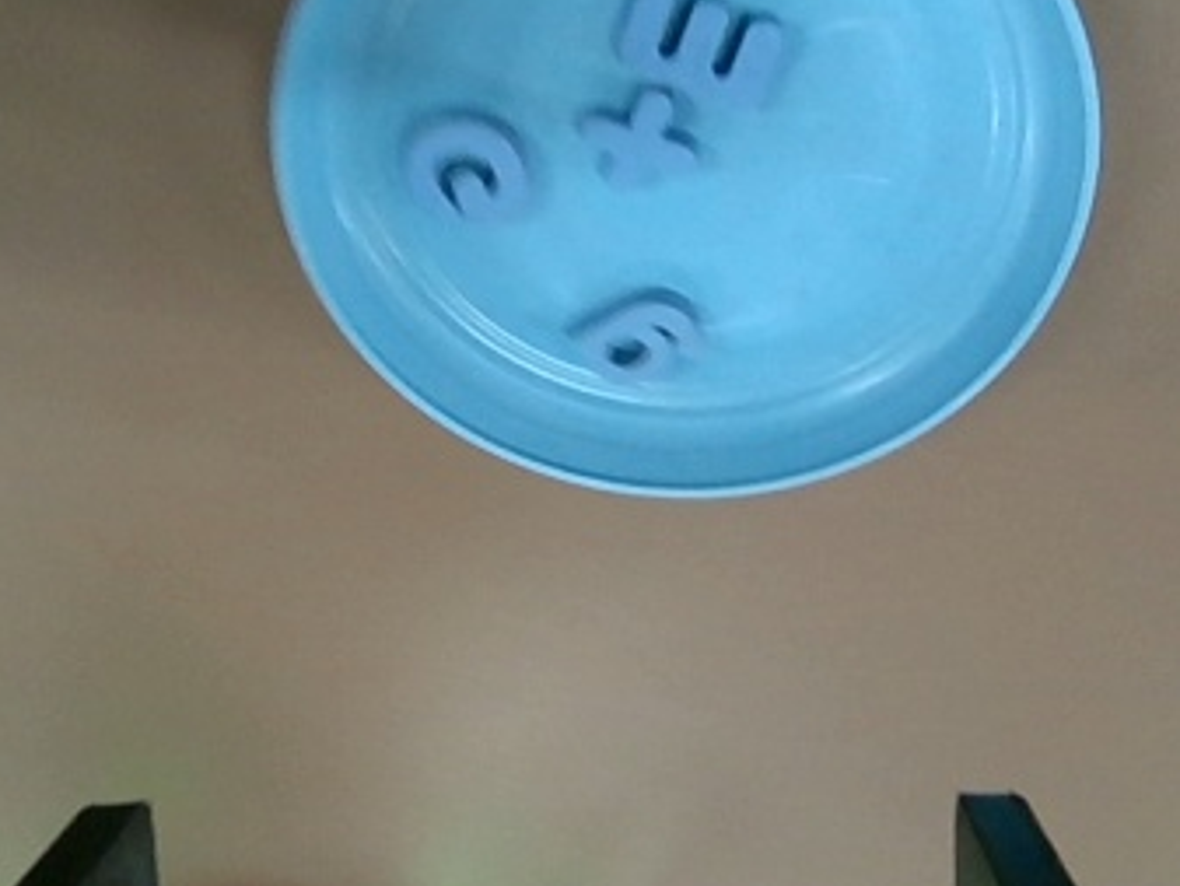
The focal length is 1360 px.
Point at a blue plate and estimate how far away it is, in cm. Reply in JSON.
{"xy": [688, 145], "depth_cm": 33.6}
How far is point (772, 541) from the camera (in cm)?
42.3
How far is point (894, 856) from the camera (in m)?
0.511
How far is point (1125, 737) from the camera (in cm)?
46.6
